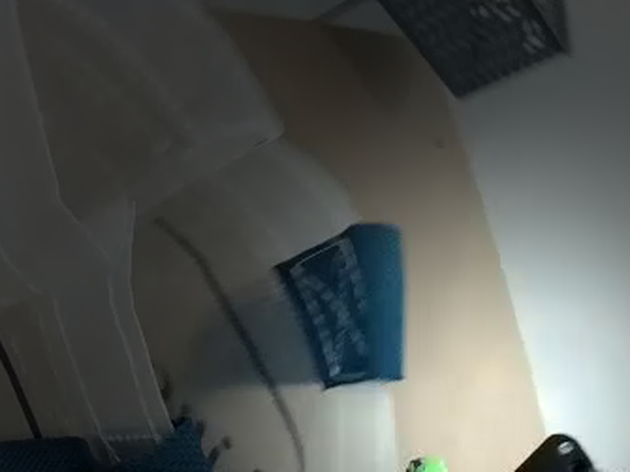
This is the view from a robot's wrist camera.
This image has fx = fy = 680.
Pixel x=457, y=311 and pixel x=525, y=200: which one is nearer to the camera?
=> Pixel x=457, y=311.
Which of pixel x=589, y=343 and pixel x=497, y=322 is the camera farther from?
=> Pixel x=589, y=343.
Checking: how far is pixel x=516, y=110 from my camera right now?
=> 4.4 feet.
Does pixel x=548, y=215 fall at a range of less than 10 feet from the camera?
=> Yep.
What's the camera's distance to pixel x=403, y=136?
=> 2.4 feet.
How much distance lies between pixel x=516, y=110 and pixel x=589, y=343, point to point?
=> 1.6 feet.
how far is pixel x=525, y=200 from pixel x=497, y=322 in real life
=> 2.0 feet.
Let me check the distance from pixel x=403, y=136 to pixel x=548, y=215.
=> 2.3 feet.
